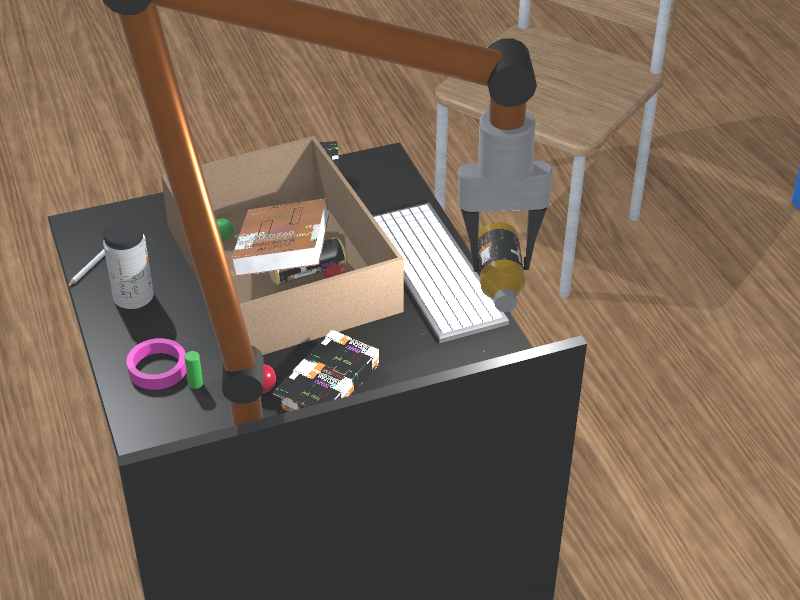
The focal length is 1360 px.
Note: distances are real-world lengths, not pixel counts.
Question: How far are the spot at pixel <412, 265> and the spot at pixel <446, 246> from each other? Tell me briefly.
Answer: 0.08 metres

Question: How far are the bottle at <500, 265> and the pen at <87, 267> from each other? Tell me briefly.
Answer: 0.92 metres

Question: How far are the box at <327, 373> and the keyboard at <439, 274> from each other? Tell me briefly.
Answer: 0.33 metres

